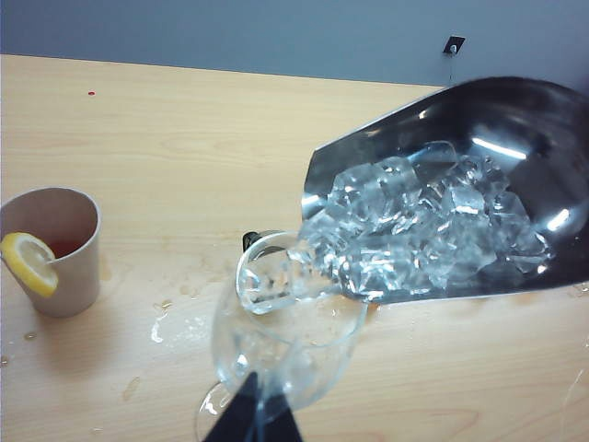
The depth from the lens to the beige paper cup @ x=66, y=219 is 35.4 centimeters.
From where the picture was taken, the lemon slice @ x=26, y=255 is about 27.2 centimeters away.
